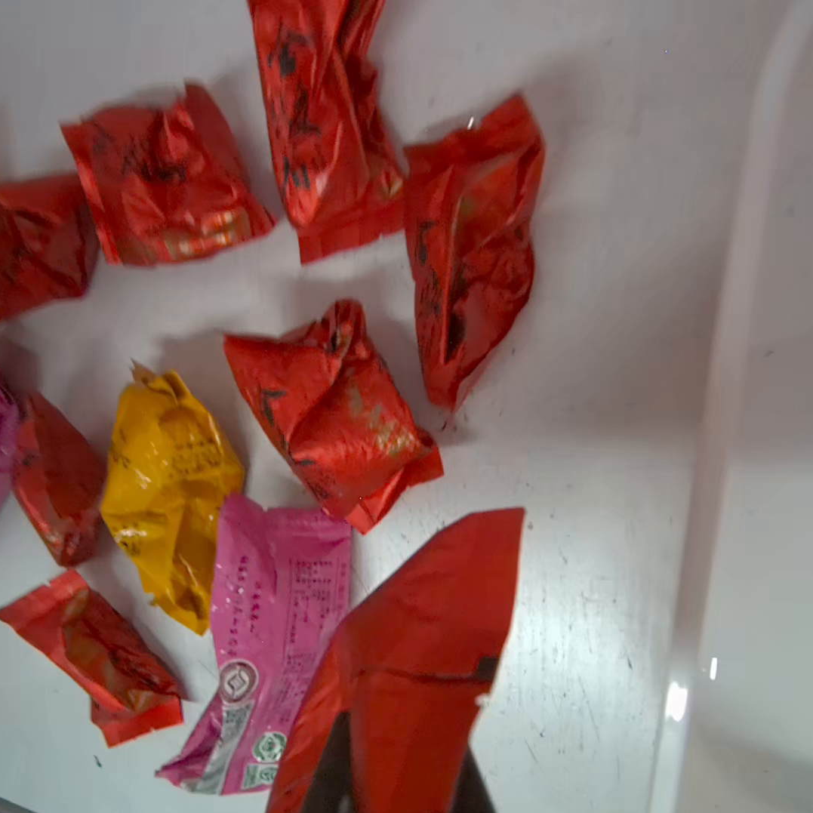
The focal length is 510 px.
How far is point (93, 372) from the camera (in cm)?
26.6
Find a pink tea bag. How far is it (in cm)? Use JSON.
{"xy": [282, 555], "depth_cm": 21.2}
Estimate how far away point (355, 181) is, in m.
0.190
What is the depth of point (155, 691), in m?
0.260
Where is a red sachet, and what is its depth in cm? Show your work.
Pixel: (312, 379)
Endpoints: (275, 445), (393, 382)
Apparent size = √((393 − 275)² + (445 − 382)²) = 134 px
True size ≈ 4.9 cm
Distance from the camera = focal length × true size ÷ apparent size = 510 × 4.9 ÷ 134 = 18.6 cm
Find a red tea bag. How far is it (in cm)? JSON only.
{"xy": [20, 243], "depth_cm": 22.3}
